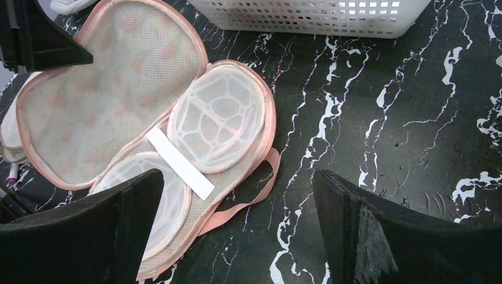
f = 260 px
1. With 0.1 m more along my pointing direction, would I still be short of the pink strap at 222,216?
no
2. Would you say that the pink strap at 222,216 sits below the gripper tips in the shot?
yes
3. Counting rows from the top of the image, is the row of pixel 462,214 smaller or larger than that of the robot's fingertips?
larger
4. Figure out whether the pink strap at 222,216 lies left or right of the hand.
left
